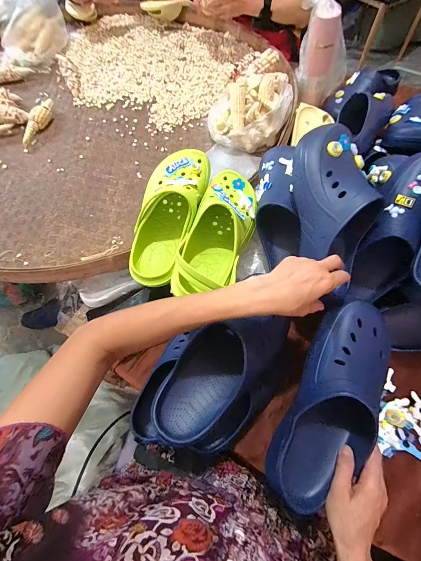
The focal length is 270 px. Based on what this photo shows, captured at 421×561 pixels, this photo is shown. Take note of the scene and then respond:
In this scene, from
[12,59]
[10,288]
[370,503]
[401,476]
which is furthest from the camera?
[10,288]

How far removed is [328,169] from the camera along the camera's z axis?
0.428 metres

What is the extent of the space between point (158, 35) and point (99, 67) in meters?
0.278

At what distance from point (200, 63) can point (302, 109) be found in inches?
17.60

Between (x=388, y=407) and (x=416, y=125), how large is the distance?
0.606 meters

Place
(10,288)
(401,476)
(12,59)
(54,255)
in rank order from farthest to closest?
(10,288) → (12,59) → (54,255) → (401,476)

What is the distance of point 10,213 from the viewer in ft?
2.407

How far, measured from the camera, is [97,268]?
1.807ft

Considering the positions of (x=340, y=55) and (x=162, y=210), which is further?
(x=340, y=55)

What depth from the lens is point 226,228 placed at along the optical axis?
54.4 cm

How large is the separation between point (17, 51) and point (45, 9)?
17.8 centimetres

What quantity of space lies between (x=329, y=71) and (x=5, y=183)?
0.976 meters

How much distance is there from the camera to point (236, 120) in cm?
72.5

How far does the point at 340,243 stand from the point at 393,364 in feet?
0.851

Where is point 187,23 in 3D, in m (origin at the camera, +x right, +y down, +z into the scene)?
(-0.095, -1.085, 1.152)

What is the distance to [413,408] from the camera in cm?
48.6

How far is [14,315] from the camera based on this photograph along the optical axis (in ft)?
4.723

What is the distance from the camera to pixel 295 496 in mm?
365

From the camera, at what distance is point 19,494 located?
0.640 feet

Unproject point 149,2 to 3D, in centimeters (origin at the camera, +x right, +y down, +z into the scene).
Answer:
(-22.9, -105.1, 103.0)

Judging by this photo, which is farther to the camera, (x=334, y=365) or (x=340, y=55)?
(x=340, y=55)

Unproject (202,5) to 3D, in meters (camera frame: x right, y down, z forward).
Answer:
(-0.026, -0.880, 0.873)

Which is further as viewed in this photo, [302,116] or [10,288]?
[10,288]
